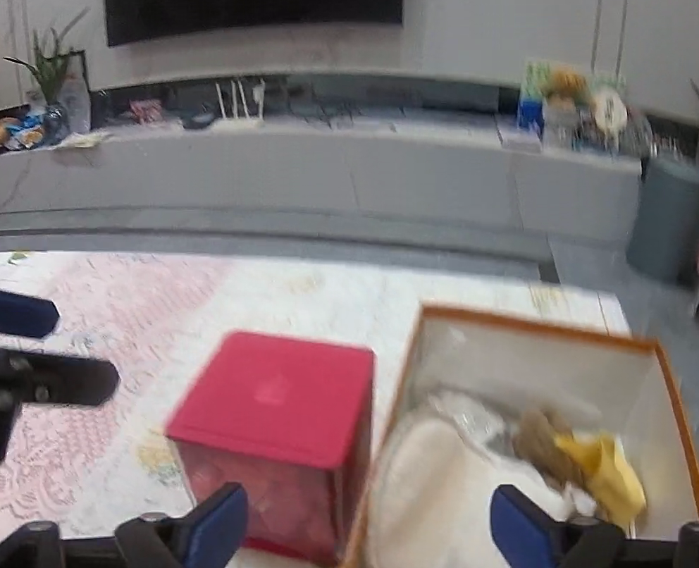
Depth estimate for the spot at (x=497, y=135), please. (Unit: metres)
about 1.77 meters
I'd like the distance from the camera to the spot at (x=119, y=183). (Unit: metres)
about 1.97 meters
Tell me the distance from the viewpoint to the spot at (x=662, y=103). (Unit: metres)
about 1.63 meters
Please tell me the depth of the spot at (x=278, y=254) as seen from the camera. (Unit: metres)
about 1.63 meters
